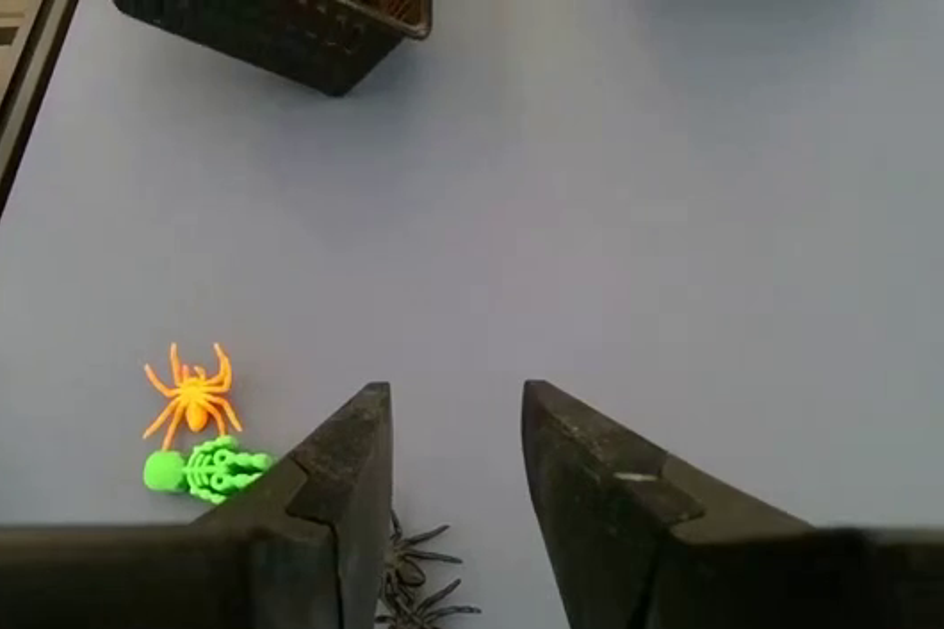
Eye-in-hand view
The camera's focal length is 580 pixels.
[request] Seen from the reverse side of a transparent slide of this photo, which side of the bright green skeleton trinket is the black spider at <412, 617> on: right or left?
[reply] Left.
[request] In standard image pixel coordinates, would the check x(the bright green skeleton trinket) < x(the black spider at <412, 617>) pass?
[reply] Yes.
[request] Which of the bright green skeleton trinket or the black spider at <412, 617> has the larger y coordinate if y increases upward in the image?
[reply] The bright green skeleton trinket.
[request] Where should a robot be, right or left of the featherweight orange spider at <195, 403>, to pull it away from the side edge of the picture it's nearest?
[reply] Right.
